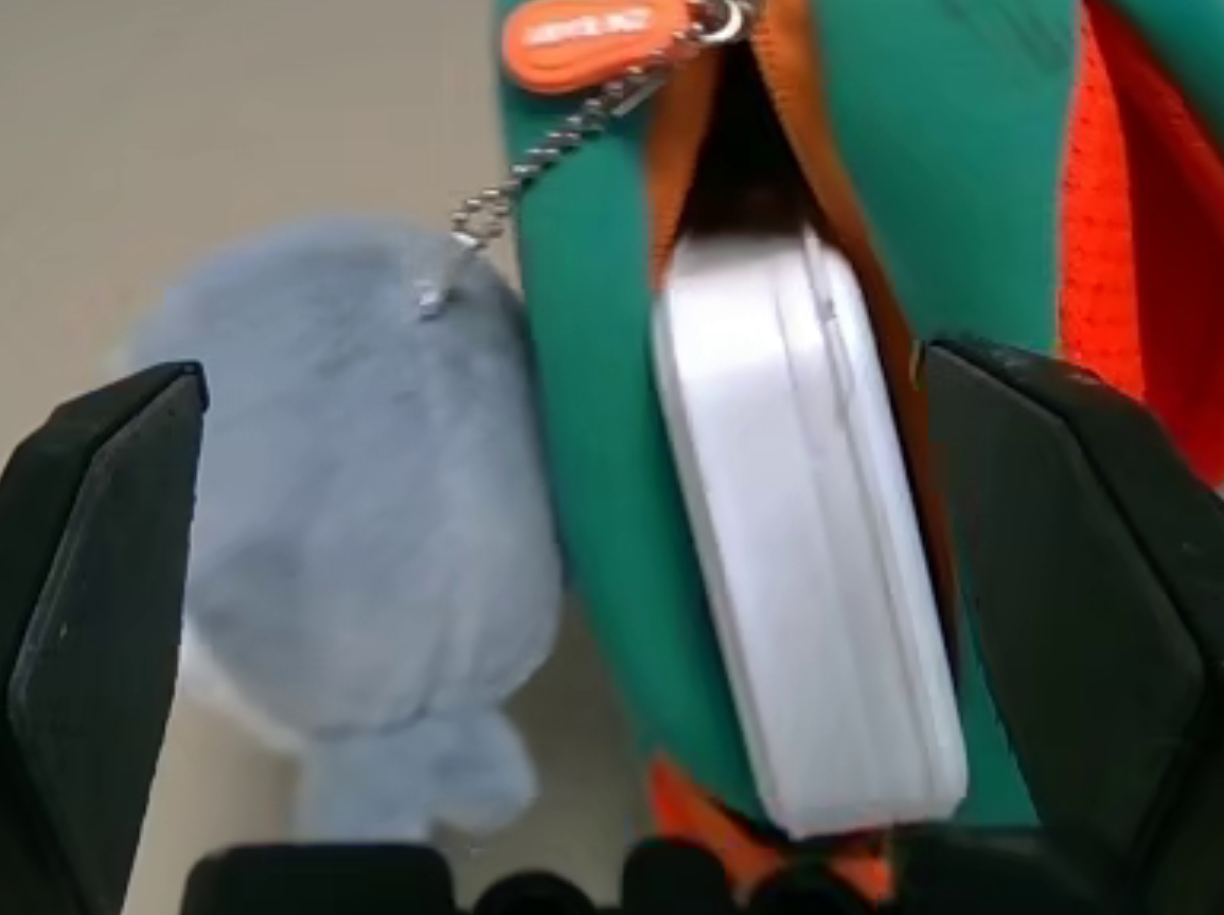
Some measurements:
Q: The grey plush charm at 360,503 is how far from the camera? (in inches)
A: 7.3 in or so.
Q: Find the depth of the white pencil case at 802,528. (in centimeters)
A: It's roughly 17.1 cm from the lens.
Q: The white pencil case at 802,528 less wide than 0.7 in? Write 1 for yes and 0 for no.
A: 0
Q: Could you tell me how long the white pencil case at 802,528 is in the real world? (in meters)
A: close to 0.087 m
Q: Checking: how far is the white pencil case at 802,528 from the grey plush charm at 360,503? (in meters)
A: About 0.063 m apart.
